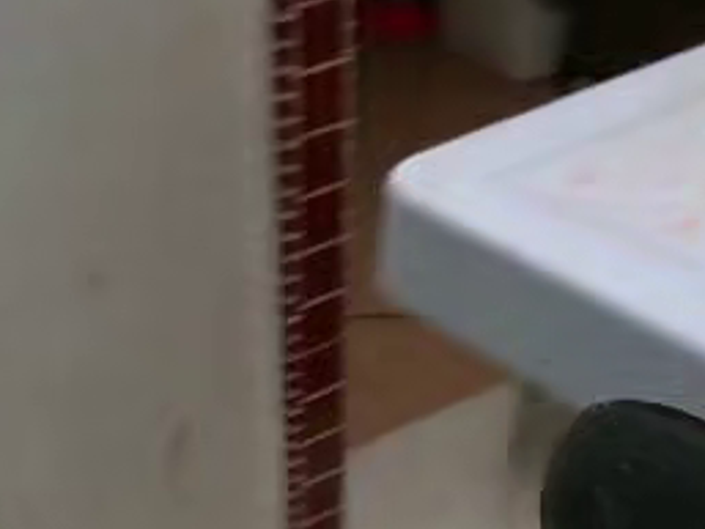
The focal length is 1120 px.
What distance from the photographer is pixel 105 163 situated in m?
0.80

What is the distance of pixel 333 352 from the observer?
96.1cm

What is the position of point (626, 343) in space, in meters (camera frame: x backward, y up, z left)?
(-0.319, -0.022, -0.073)

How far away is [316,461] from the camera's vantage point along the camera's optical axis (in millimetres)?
1001

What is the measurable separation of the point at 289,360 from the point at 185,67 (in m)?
0.26

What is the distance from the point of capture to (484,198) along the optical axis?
0.37 m

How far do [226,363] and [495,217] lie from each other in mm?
589

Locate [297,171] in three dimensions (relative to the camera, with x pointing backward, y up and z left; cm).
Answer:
(-87.3, 7.2, 4.5)

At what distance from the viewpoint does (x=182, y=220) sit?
0.85 meters

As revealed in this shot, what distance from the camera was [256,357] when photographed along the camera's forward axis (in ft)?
3.08

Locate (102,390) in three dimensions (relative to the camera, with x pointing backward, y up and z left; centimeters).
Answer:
(-85.8, -9.8, 19.6)

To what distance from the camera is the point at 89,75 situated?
2.538 feet

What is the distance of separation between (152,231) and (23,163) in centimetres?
11.7

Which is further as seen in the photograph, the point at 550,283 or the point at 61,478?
the point at 61,478

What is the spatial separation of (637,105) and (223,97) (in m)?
0.45

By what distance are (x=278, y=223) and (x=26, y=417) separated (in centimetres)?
24.8

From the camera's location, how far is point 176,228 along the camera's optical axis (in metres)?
0.85

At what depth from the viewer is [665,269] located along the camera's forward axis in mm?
337

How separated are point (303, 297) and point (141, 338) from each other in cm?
13.9
